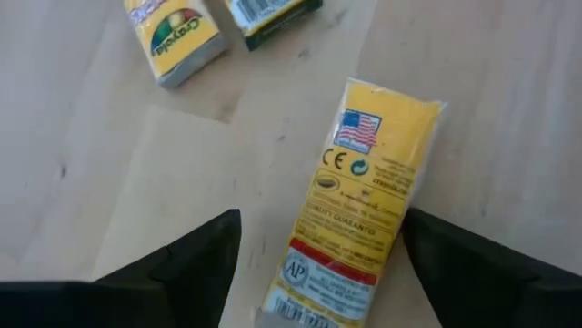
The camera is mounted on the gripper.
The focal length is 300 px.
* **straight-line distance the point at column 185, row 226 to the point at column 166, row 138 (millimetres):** 40
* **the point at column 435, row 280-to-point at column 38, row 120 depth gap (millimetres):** 69
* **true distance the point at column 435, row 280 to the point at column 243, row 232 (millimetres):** 70
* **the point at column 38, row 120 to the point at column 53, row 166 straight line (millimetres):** 28
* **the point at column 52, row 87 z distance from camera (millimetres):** 156
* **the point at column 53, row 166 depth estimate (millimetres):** 148
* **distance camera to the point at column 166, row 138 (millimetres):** 133
